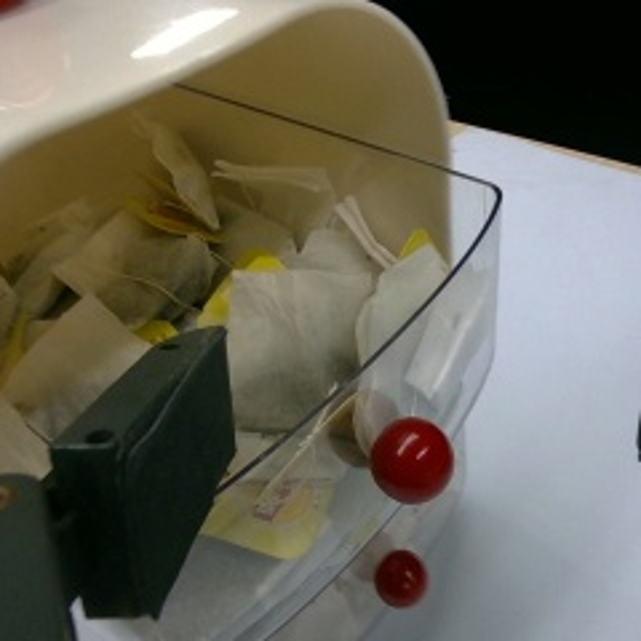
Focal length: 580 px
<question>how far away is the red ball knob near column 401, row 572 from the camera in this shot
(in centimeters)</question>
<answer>17.9cm</answer>
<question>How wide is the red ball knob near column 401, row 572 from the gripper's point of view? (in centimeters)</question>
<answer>1.6cm</answer>
